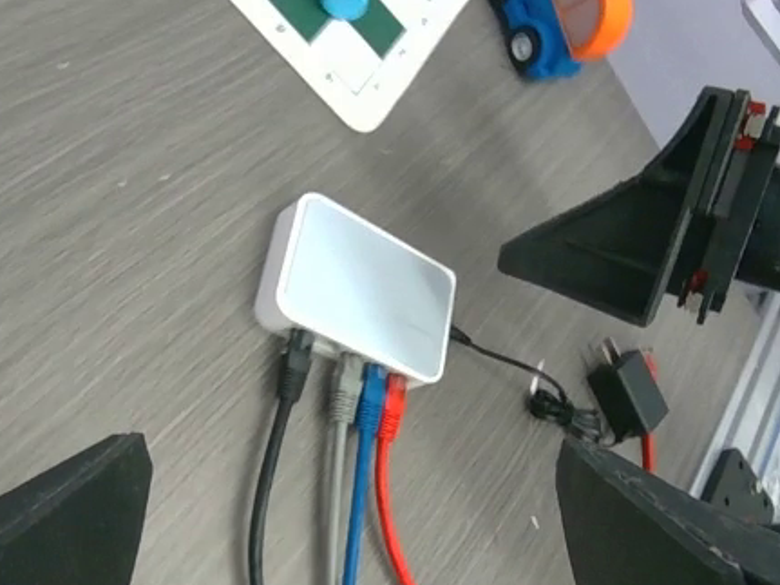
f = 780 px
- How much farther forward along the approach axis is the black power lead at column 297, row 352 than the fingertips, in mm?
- About 156 mm
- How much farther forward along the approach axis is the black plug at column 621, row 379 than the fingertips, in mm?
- About 232 mm
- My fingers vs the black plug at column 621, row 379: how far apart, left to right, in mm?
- 172 mm to the right
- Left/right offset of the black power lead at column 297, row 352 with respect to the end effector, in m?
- 0.027 m to the left
